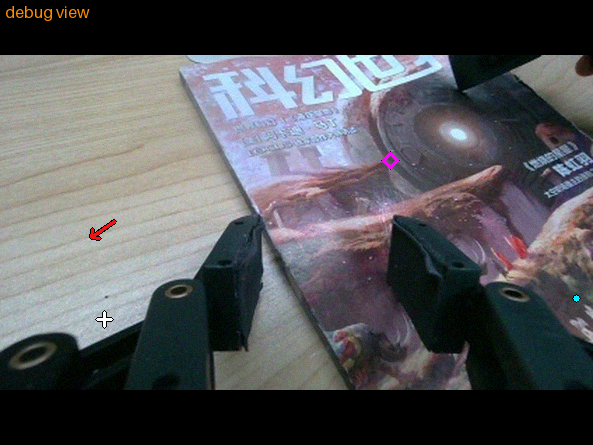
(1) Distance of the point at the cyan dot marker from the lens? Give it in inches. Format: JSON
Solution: {"estimate_in": 4.5}
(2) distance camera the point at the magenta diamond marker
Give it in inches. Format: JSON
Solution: {"estimate_in": 5.8}
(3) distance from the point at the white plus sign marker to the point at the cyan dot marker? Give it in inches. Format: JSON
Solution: {"estimate_in": 6.5}
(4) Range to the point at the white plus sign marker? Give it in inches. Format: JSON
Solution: {"estimate_in": 3.6}
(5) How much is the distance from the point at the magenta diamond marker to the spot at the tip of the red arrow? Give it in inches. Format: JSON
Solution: {"estimate_in": 5.1}
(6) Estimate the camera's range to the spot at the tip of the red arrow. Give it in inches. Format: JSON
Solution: {"estimate_in": 4.2}
